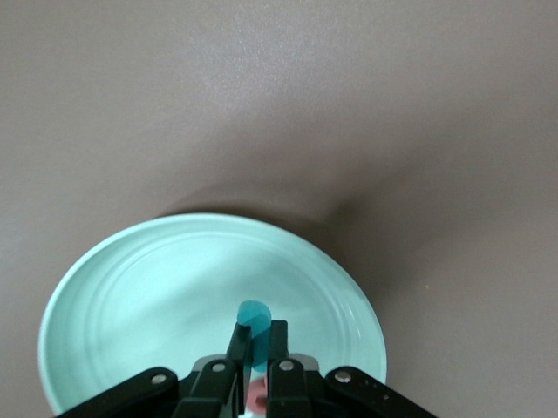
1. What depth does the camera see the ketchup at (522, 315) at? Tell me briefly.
The camera can't see the ketchup from here.
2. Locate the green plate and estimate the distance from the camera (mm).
(130, 288), 202 mm
